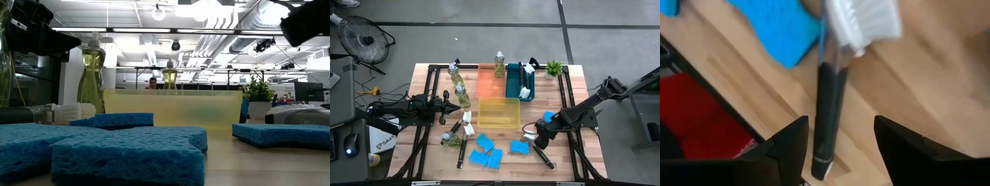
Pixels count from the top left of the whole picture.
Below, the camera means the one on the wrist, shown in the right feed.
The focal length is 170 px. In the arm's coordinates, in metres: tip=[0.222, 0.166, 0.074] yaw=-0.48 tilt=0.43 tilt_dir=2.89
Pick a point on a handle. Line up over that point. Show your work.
Handle: pixel (827, 104)
Where the gripper would land: (869, 79)
Gap right in the picture ≈ -0.038 m
Gap up in the picture ≈ -0.028 m
Picture right, in the arm's axes = (cos(yaw), sin(yaw)) = (cos(-0.48), sin(-0.48)) = (0.887, -0.462)
Picture up, in the arm's axes = (-sin(yaw), cos(yaw)) = (0.462, 0.887)
Move = gap right * picture right + gap up * picture up = -0.038 * (0.887, -0.462) + (-0.028) * (0.462, 0.887) = (-0.047, -0.007) m
Goal = tip + move = (0.222, 0.166) + (-0.047, -0.007) = (0.175, 0.159) m
Distance to move = sqrt((-0.047)^2 + (-0.007)^2) = 0.048 m
Lined up to begin with (within 0.02 m)? 0.048 >= 0.02, so no
